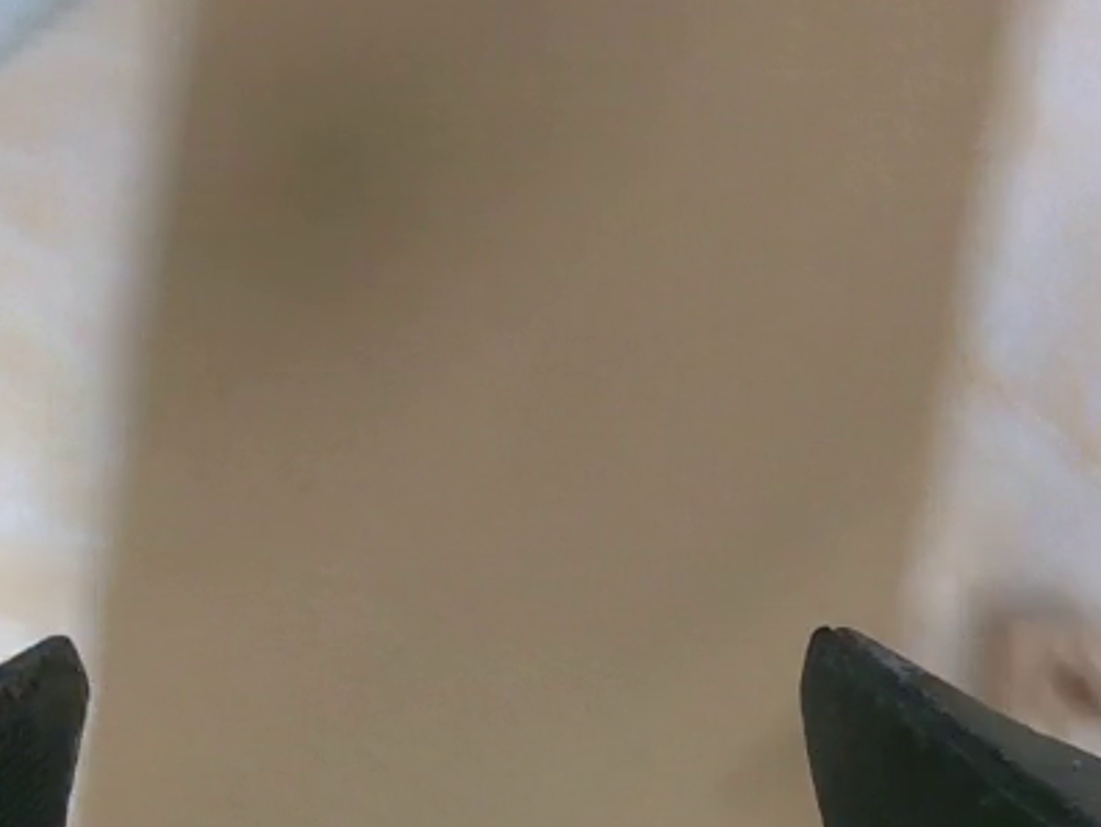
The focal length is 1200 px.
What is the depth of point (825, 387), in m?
0.27
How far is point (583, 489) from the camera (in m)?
0.26
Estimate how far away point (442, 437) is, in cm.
26.0
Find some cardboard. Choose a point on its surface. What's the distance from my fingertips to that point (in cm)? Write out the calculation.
Where the fingertips would meet: at (449, 661), depth ~ 14.9 cm
Cardboard: at (589, 90), depth ~ 25.3 cm
Ahead = object depth - fingertip depth = 25.3 - 14.9 = 10.4 cm
Right of the fingertips ~ 2.9 cm
Down from the fingertips ~ -10.7 cm
Total distance = sqrt(ahead**2 + right**2 + down**2) = sqrt(10.4**2 + 2.9**2 + (-10.7)**2) = 15.2 cm
